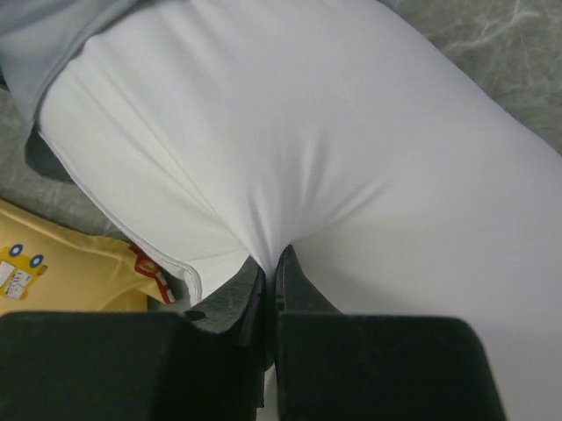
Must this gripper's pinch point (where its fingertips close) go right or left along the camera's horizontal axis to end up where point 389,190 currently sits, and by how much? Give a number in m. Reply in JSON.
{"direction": "right", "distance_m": 0.072}

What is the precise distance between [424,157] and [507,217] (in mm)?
68

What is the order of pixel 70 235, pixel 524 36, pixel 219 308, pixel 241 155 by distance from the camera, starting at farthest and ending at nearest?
pixel 70 235
pixel 524 36
pixel 241 155
pixel 219 308

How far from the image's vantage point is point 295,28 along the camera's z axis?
24.9 cm

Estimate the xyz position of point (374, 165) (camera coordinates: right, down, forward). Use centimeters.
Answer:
(5.7, -2.9, 22.8)

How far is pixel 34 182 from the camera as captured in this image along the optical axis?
560 mm

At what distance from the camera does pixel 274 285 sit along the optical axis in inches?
3.95

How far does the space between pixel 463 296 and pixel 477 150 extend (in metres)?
0.10

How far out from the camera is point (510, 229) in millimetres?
227

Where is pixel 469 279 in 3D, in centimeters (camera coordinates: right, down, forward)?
(11.7, 4.6, 22.2)

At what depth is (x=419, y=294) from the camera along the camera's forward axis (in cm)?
22.0

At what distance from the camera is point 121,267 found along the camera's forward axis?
41.4cm

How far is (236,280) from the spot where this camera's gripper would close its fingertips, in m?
0.05

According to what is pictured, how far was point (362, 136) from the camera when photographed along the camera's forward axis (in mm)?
230

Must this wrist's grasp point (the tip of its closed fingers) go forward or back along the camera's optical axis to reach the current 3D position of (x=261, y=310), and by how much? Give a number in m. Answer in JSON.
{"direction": "back", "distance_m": 0.071}

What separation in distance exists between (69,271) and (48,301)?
38 mm

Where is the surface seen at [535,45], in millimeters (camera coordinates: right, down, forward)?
(240, -159, 331)

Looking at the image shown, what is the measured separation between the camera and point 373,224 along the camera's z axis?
22.4cm

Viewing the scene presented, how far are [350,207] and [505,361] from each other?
142 millimetres

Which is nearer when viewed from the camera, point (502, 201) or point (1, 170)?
point (502, 201)

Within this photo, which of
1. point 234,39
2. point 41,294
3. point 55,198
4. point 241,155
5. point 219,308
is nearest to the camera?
point 219,308

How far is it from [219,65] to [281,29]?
5.3 cm

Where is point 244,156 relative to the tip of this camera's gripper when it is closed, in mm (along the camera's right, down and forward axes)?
(-22, -51, 64)

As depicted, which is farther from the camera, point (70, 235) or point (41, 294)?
point (70, 235)

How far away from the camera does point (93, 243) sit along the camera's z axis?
1.462ft

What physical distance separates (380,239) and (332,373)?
0.657 feet

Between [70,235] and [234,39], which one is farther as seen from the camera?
[70,235]
